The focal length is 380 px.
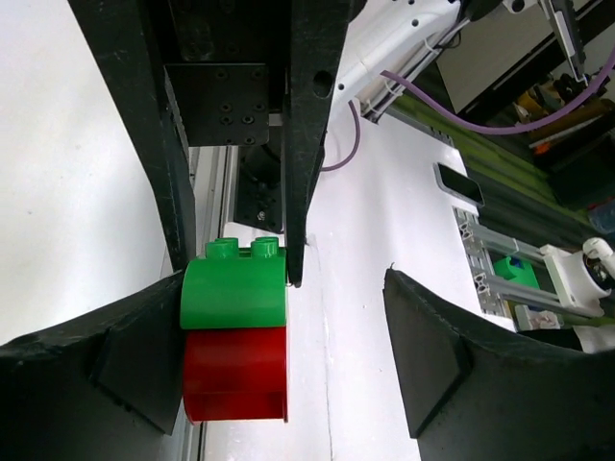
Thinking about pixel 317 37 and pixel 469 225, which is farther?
pixel 469 225

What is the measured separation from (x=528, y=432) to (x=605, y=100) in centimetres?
483.1

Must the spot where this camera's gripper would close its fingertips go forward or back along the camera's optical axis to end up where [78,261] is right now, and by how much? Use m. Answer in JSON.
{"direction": "forward", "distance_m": 0.231}

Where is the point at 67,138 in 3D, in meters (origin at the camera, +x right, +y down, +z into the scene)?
(-0.280, -0.111, 0.436)

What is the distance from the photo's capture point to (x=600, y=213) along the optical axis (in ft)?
12.810

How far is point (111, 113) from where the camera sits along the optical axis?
0.484 m

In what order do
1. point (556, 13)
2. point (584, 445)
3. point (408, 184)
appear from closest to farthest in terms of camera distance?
point (584, 445) → point (556, 13) → point (408, 184)

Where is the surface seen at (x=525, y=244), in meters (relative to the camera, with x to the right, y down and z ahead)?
(0.512, 0.024, 0.882)

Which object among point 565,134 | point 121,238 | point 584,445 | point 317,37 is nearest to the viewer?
point 584,445

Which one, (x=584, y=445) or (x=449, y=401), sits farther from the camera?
(x=449, y=401)

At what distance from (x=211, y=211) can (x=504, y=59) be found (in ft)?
10.980

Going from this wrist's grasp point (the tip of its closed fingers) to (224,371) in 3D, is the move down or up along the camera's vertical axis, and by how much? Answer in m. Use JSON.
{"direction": "down", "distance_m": 0.024}

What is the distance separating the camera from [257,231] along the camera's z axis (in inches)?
19.91

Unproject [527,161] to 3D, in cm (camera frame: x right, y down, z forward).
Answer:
(225.3, -74.2, 384.1)

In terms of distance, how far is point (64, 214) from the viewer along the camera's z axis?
0.395 metres

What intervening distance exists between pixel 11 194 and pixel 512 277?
0.883 meters

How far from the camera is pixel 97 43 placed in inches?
4.54

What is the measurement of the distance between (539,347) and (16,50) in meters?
0.606

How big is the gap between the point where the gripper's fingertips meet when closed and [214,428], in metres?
0.294

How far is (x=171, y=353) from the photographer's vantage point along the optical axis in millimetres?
115

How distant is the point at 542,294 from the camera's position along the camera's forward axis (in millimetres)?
844

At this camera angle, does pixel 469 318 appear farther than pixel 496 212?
No

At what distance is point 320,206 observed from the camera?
0.608m

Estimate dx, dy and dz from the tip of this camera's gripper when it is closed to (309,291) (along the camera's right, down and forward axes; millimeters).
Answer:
(9, 62, 366)

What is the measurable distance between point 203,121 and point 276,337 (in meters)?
0.110

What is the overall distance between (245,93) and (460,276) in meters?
0.658

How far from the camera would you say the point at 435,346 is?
0.291 feet
